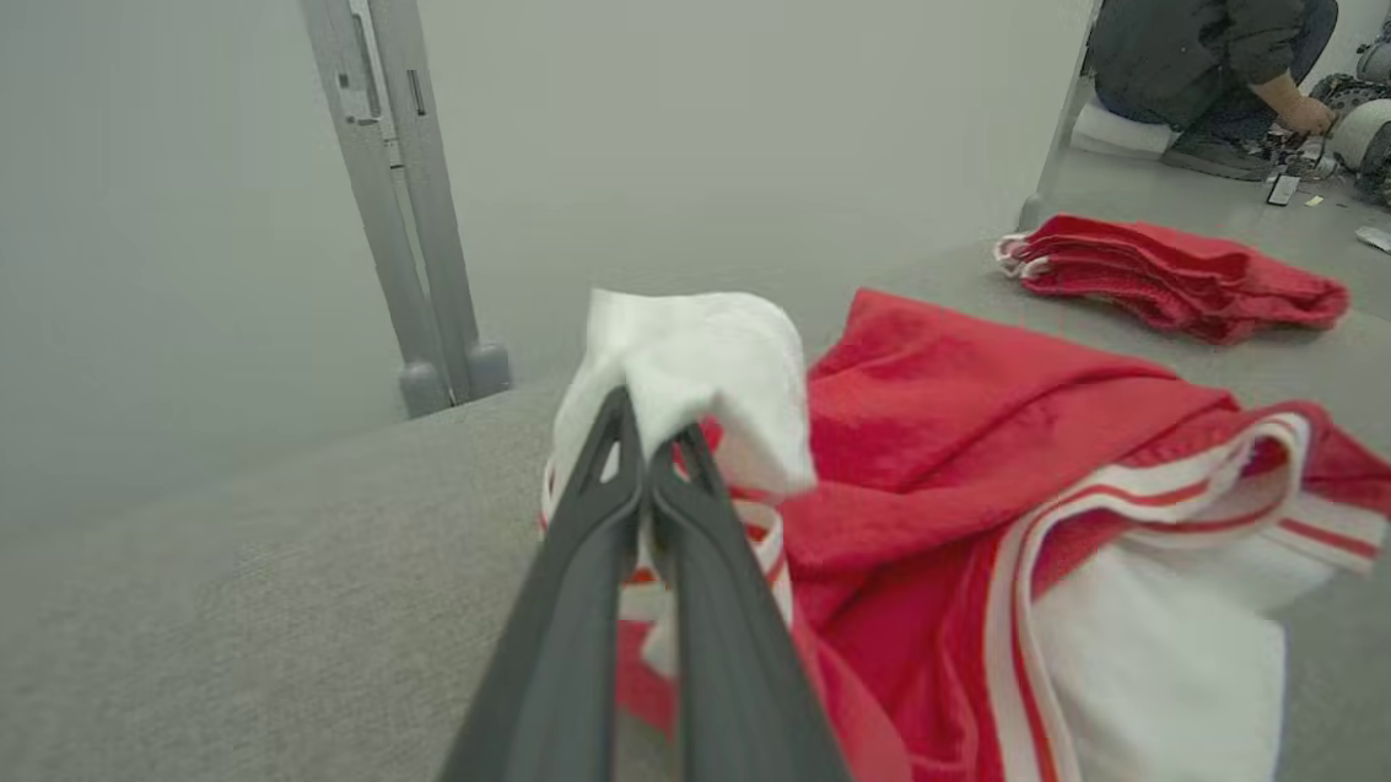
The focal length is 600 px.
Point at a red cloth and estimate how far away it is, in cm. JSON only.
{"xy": [1201, 285], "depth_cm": 32.2}
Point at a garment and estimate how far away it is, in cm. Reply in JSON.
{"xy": [1196, 36], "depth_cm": 166.1}
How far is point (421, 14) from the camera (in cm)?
46.2
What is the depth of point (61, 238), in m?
0.416
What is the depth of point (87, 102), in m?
0.389
